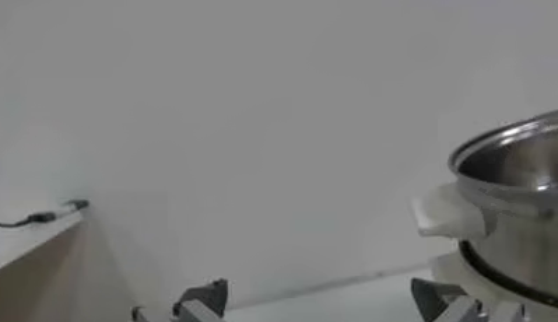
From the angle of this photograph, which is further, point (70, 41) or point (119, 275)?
point (119, 275)

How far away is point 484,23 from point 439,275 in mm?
398

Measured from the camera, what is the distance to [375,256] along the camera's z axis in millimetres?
691

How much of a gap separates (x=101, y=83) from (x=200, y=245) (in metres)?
0.282

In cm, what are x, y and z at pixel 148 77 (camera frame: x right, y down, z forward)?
(-18.7, -11.9, 67.4)

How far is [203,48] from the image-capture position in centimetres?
65.8

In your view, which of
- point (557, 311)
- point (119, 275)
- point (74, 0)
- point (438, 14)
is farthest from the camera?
point (119, 275)

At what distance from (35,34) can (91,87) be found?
10.8 centimetres

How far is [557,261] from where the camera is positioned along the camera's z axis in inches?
10.07

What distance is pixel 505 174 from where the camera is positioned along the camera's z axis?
1.390 ft

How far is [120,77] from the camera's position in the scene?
0.678 metres

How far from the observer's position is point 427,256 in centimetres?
68.2

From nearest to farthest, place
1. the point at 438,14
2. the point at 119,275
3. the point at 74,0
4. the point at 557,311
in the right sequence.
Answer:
the point at 557,311, the point at 438,14, the point at 74,0, the point at 119,275

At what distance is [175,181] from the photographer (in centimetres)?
69.9

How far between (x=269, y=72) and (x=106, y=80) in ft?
0.781

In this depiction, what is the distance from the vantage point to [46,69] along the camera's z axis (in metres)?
0.687

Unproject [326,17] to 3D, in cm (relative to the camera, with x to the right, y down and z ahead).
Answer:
(6.5, -19.5, 63.3)

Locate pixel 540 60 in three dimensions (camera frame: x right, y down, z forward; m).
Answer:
(0.356, -0.136, 0.613)

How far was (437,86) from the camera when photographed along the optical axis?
2.080 feet

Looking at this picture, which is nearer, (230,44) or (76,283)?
(230,44)

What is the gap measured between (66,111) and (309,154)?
1.205 ft

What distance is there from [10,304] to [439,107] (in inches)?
29.63

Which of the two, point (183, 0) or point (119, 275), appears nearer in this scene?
point (183, 0)
